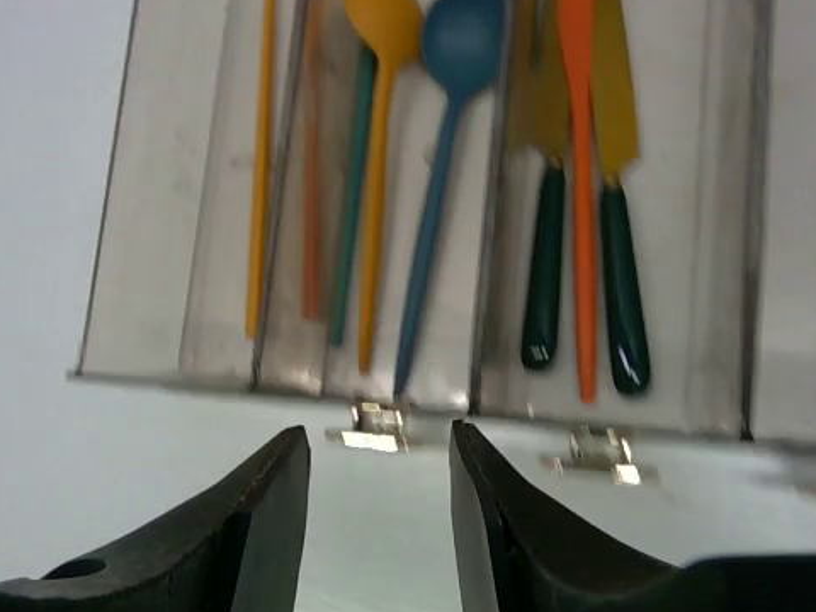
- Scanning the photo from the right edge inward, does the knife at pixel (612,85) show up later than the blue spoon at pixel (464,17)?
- No.
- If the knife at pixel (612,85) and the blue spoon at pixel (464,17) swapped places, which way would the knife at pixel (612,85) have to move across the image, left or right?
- Left.
